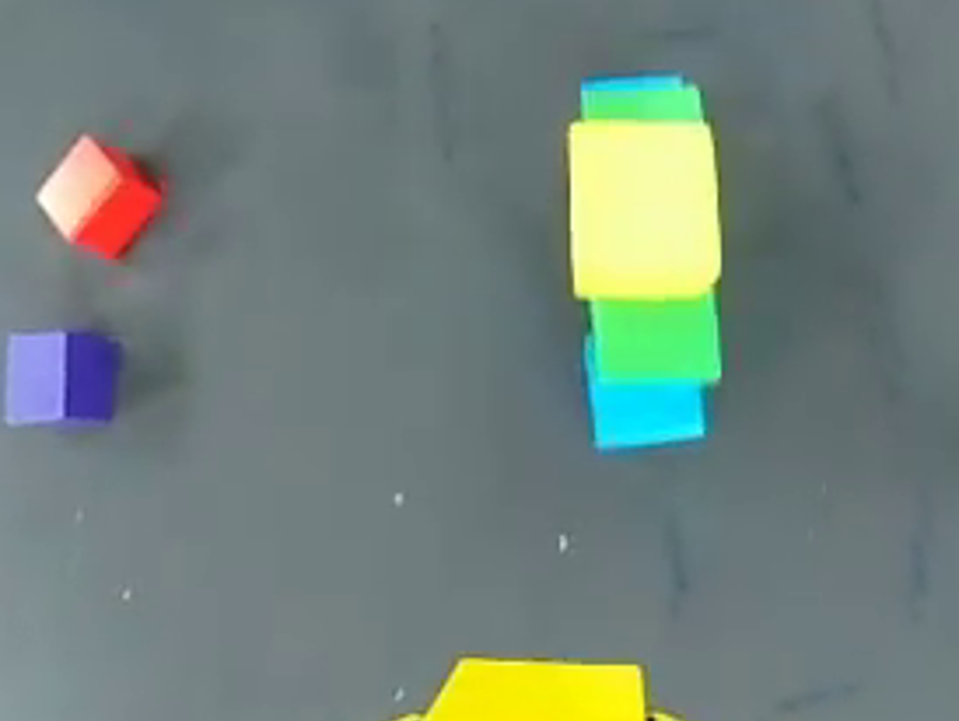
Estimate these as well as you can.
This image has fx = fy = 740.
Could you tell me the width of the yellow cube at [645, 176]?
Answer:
About 2.9cm
